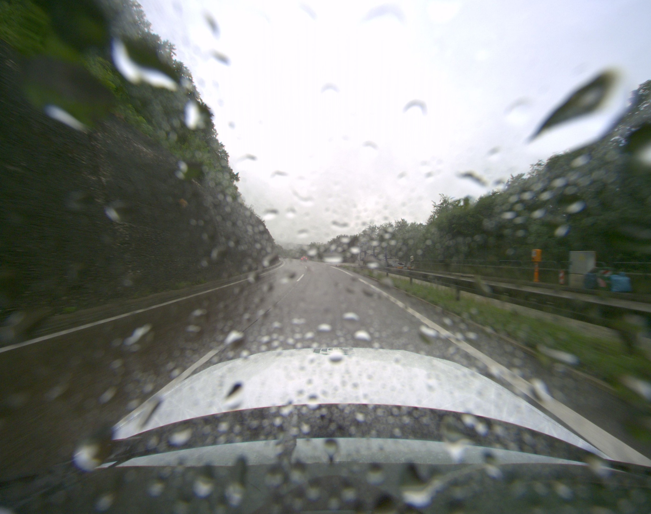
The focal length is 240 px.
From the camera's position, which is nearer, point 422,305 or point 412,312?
point 412,312

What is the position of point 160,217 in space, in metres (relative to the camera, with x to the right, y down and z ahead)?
(-8.51, -1.86, 12.22)

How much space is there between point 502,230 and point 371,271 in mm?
16299

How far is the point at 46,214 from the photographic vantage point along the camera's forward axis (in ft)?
23.2

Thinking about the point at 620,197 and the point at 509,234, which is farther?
the point at 509,234

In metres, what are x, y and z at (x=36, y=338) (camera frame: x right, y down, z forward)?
(-6.06, 1.69, 5.01)

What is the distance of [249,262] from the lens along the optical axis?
25208 millimetres

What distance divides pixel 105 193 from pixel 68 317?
16.5 ft

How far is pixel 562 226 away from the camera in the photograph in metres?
15.7

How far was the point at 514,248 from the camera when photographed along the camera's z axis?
21558mm

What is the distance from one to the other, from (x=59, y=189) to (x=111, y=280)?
3124 mm

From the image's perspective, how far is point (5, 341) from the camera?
4.99 meters

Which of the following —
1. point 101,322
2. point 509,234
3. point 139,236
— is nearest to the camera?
point 101,322

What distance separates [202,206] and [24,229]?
11467mm

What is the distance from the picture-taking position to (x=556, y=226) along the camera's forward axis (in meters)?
16.0

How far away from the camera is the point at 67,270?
719 centimetres

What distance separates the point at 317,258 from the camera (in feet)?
247

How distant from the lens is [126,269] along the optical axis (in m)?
9.18

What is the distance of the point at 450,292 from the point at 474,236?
21674mm

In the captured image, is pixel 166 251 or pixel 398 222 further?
pixel 398 222

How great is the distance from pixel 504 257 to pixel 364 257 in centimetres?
2119

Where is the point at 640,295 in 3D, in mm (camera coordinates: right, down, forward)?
(10583, 1347, 8317)

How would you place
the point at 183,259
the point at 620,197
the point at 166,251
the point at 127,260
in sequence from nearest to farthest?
the point at 127,260, the point at 166,251, the point at 183,259, the point at 620,197
